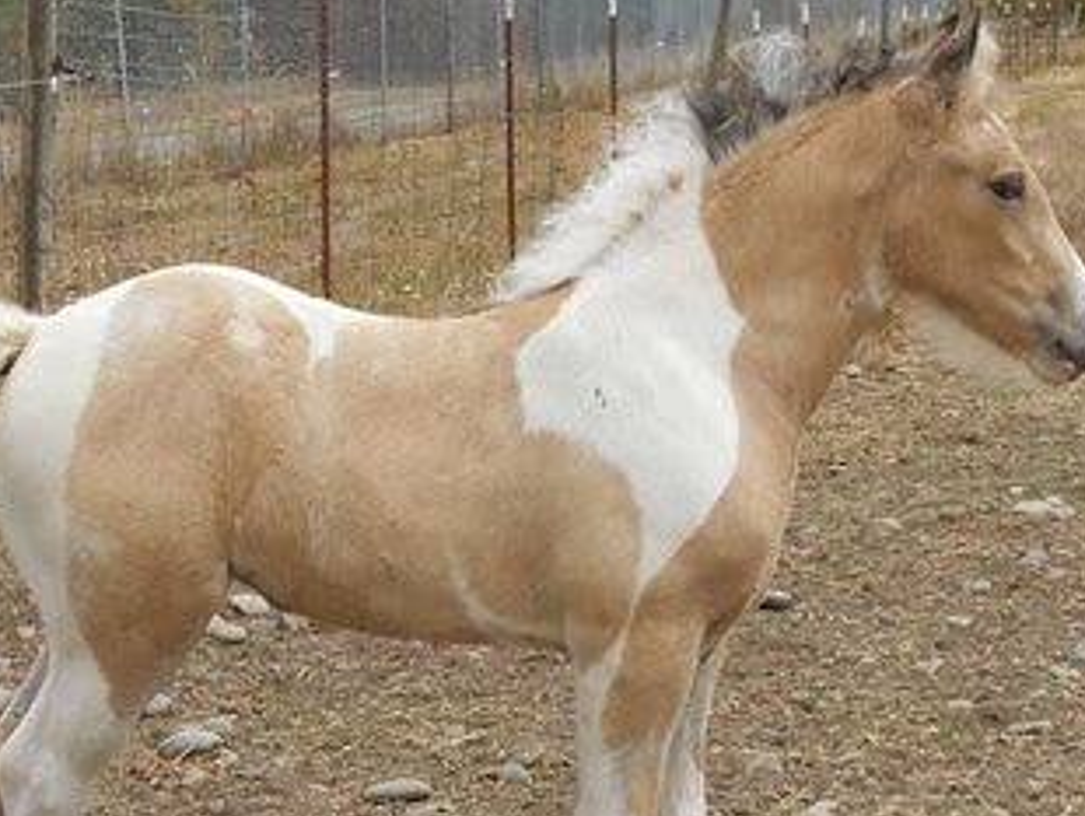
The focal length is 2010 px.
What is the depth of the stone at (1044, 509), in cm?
695.3
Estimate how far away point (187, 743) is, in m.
4.922
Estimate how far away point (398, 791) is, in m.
4.664
